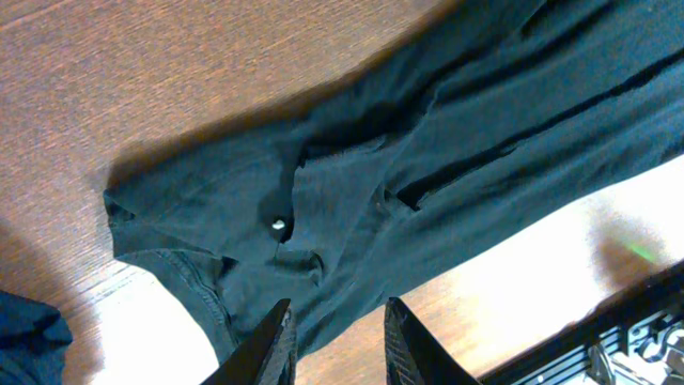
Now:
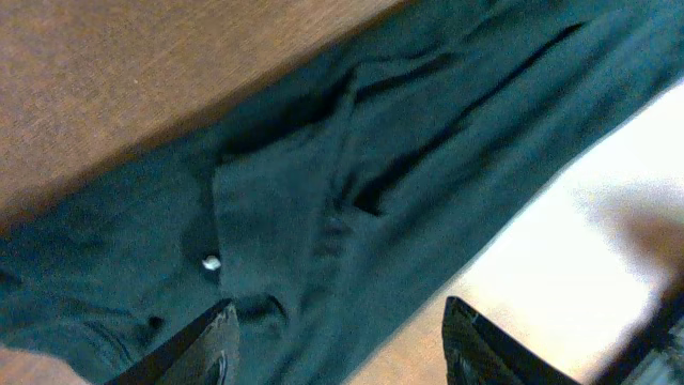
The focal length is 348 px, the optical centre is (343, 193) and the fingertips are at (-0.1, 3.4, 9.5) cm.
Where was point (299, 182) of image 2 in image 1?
[362, 174]
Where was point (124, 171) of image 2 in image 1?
[226, 146]
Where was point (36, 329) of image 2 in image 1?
[139, 252]
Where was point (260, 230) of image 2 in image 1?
[323, 208]
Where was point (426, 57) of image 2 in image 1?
[490, 69]
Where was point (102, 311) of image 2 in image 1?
[190, 248]
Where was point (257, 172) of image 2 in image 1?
[333, 165]
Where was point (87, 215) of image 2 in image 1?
[193, 177]
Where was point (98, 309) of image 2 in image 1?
[188, 246]
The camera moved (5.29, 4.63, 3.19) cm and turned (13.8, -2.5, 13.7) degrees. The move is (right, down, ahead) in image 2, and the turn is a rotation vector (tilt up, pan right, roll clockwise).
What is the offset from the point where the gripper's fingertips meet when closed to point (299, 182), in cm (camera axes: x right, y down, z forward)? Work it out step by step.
Same point in image 1: (362, 174)
Lens distortion: small
Without the rotation = (362, 174) rotated by (-13.8, 2.5, -13.7) degrees = (383, 252)
Parallax in x = 383 − 299 = 84 px
Pixels from centre = 383 − 343 = 40 px
Depth = (focal length × move right − pixels from centre × move ahead) ÷ parallax = (348 × 5.29 − 40 × 3.19) ÷ 84 = (1840.92 − 127.6) ÷ 84 = 1713.32 ÷ 84 = 20.4 cm
Right of the camera = (x − centre x) × depth ÷ focal length = (299 − 343) × 20.4 ÷ 348 = -2.6 cm
Down from the camera = (y − centre y) × depth ÷ focal length = (182 − 193) × 20.4 ÷ 348 = -0.6 cm
Offset = (right, down, depth) − fingertips = (-2.6, -0.6, 20.4) − (-0.1, 3.4, 9.5) = (-2.5, -4.0, 10.9) cm
Is that point where the fingertips would close? no
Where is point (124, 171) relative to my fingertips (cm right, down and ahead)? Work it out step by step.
Same point in image 1: (226, 146)
Lens distortion: small
Without the rotation = (226, 146) rotated by (-13.8, 2.5, -13.7) degrees = (244, 257)
Parallax in x = 244 − 124 = 120 px
Pixels from centre = 244 − 343 = -99 px
Depth = (focal length × move right − pixels from centre × move ahead) ÷ parallax = (348 × 5.29 − (-99) × 3.19) ÷ 120 = (1840.92 − (-315.81)) ÷ 120 = 2156.73 ÷ 120 = 18.0 cm
Right of the camera = (x − centre x) × depth ÷ focal length = (124 − 343) × 18.0 ÷ 348 = -11.3 cm
Down from the camera = (y − centre y) × depth ÷ focal length = (171 − 193) × 18.0 ÷ 348 = -1.1 cm
Offset = (right, down, depth) − fingertips = (-11.3, -1.1, 18.0) − (-0.1, 3.4, 9.5) = (-11.2, -4.5, 8.5) cm
Is that point where the fingertips would close? no
